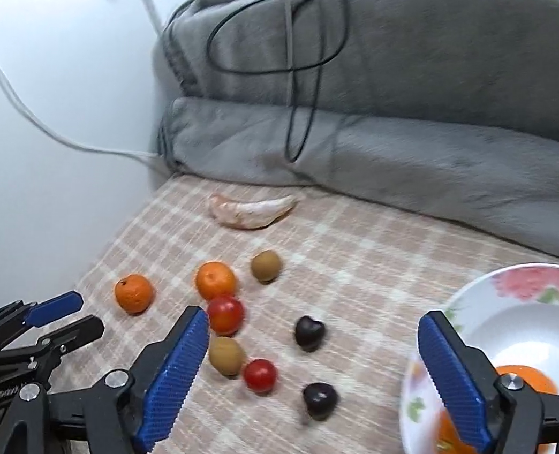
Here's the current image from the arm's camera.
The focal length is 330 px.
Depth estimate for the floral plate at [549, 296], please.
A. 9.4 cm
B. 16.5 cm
B. 16.5 cm
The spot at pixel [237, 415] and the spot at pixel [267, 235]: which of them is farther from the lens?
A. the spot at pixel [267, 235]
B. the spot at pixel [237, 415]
A. the spot at pixel [267, 235]
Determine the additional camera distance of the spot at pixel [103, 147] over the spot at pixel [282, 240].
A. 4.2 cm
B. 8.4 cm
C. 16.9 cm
B. 8.4 cm
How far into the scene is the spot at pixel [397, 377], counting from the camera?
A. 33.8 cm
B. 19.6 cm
B. 19.6 cm
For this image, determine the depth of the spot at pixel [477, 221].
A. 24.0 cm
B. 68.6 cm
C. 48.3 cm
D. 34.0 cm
A. 24.0 cm
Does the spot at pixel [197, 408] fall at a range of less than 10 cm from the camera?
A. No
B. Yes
A. No
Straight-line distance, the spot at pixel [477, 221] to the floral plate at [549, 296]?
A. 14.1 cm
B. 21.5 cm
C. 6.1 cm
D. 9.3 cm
D. 9.3 cm
